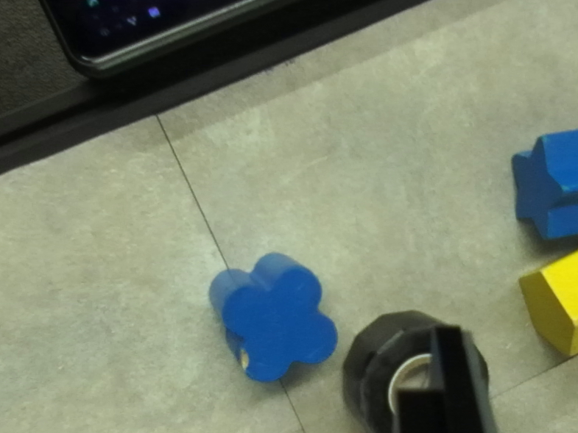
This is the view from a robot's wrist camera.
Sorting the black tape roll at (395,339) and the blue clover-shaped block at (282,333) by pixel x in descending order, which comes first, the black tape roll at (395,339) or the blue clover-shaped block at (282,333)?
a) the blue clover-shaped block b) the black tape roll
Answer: b)
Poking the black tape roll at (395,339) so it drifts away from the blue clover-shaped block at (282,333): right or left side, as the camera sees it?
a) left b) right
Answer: a)
